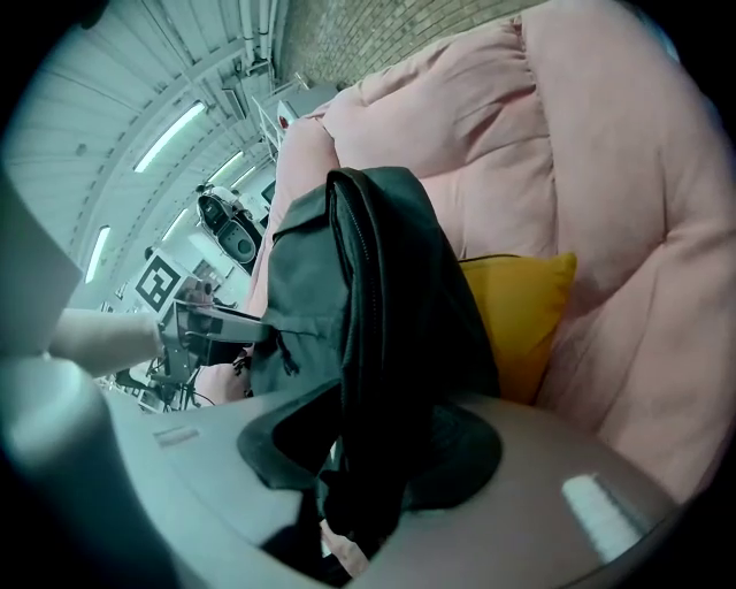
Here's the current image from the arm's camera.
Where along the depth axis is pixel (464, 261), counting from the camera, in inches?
~6.1 in
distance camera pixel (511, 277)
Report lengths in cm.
~11.9 cm
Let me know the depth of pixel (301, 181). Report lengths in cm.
~30.7 cm
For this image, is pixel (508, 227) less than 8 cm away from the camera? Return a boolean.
False
